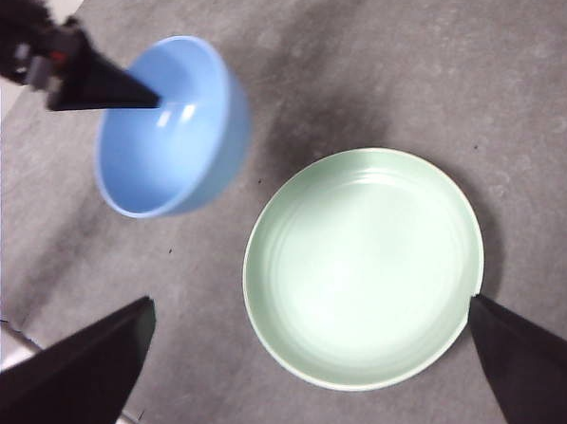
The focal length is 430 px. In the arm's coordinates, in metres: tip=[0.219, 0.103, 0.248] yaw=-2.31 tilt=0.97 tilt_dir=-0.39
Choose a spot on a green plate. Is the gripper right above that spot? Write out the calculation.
Green plate: pixel (364, 269)
Spot straight below the gripper: (451, 395)
Error right in the image ≈ -0.054 m
Error up in the image ≈ 0.096 m
Image right, in the arm's axes = (cos(yaw), sin(yaw)) = (cos(-2.31), sin(-2.31)) = (-0.674, -0.739)
Image up, in the arm's axes = (-sin(yaw), cos(yaw)) = (0.739, -0.674)
Move = error right · image right + error up · image up = -0.054 · (-0.674, -0.739) + 0.096 · (0.739, -0.674) = (0.107, -0.025) m
Goal = tip + move = (0.219, 0.103) + (0.107, -0.025) = (0.326, 0.078) m
Distance to move = √(0.107² + (-0.025)²) = 0.110 m
Lined up (within 0.02 m)? 0.110 ≥ 0.02, so no
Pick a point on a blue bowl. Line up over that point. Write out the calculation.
Blue bowl: pixel (167, 157)
Spot straight below the gripper: (451, 395)
Error right in the image ≈ -0.192 m
Error up in the image ≈ 0.184 m
Image right, in the arm's axes = (cos(yaw), sin(yaw)) = (cos(-2.31), sin(-2.31)) = (-0.674, -0.739)
Image up, in the arm's axes = (-sin(yaw), cos(yaw)) = (0.739, -0.674)
Move = error right · image right + error up · image up = -0.192 · (-0.674, -0.739) + 0.184 · (0.739, -0.674) = (0.265, 0.018) m
Goal = tip + move = (0.219, 0.103) + (0.265, 0.018) = (0.484, 0.121) m
Distance to move = √(0.265² + 0.018²) = 0.266 m
Already lined up (within 0.02 m)? 0.266 ≥ 0.02, so no
